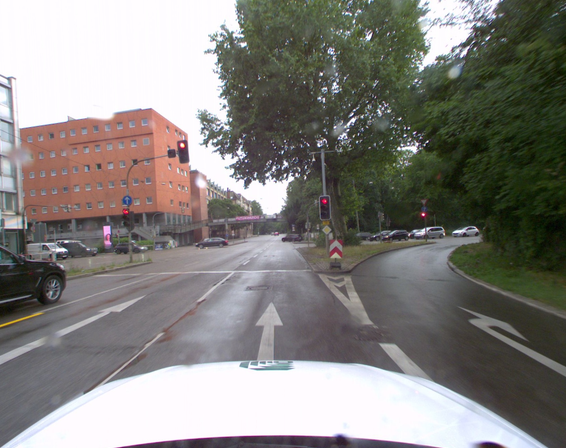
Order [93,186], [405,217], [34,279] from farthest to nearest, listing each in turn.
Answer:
[405,217], [93,186], [34,279]

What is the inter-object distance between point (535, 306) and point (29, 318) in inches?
419

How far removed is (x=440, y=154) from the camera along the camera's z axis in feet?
46.2

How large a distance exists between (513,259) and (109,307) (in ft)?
48.1

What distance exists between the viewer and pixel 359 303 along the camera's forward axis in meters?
7.36

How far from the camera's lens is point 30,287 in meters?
6.99

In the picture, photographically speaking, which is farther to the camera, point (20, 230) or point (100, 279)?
point (20, 230)

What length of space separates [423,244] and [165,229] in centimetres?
5157

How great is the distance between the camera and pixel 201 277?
12.1 meters

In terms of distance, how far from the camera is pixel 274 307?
272 inches

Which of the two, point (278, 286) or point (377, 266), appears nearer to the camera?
point (278, 286)

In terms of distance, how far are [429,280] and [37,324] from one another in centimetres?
1098

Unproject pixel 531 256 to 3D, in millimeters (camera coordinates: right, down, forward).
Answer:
(8424, 1119, 11753)

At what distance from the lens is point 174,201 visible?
72.2 m

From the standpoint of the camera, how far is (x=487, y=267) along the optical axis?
1294cm

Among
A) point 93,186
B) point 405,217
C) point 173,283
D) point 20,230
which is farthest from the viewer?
point 405,217

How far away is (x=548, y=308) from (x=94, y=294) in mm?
11023

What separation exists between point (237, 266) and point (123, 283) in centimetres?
595

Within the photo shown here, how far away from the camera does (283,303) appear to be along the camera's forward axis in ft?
23.6

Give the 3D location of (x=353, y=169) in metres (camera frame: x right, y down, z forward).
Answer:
(6.35, -4.88, 30.66)

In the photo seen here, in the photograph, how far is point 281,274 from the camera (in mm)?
12482

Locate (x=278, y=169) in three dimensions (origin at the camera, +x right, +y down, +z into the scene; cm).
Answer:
(-66, -573, 3565)

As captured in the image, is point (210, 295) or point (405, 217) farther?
point (405, 217)
